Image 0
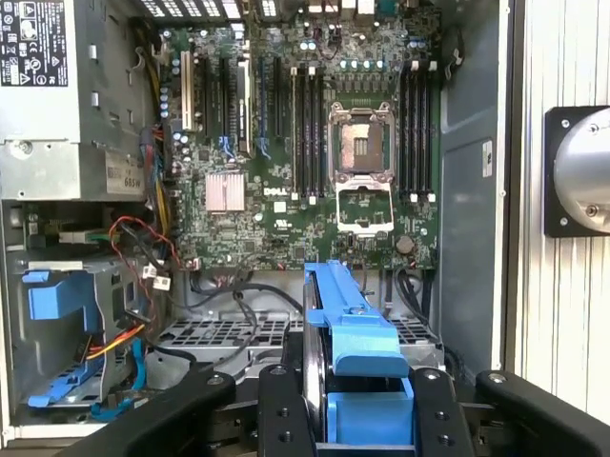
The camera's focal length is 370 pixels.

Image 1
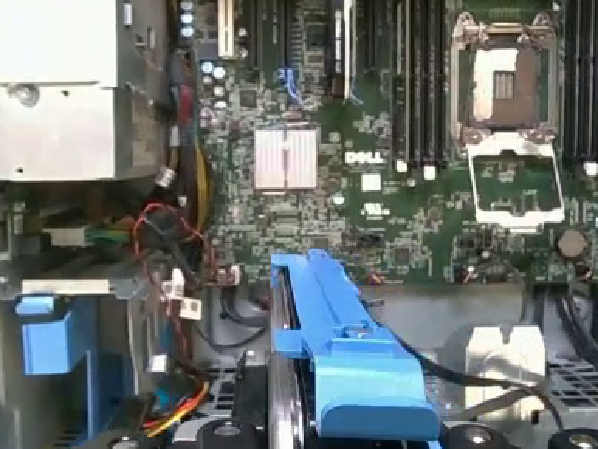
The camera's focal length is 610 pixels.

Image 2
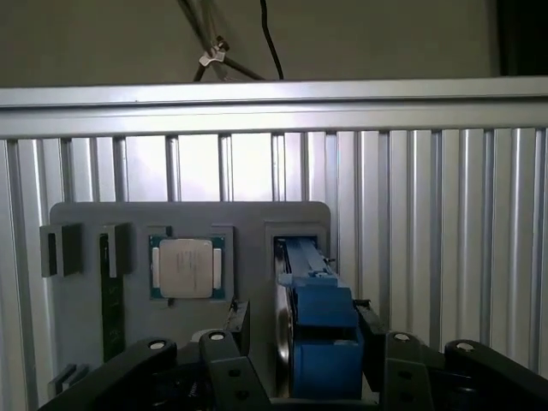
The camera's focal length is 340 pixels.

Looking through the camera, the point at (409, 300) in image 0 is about 464 millimeters away.
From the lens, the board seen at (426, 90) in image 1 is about 432 millimeters away.
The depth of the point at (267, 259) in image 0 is 444 millimeters.
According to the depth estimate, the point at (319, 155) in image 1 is 437 millimeters from the camera.
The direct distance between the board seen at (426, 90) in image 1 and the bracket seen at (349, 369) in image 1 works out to 364 millimeters.
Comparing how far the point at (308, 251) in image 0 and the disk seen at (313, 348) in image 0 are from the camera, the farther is the point at (308, 251) in image 0.
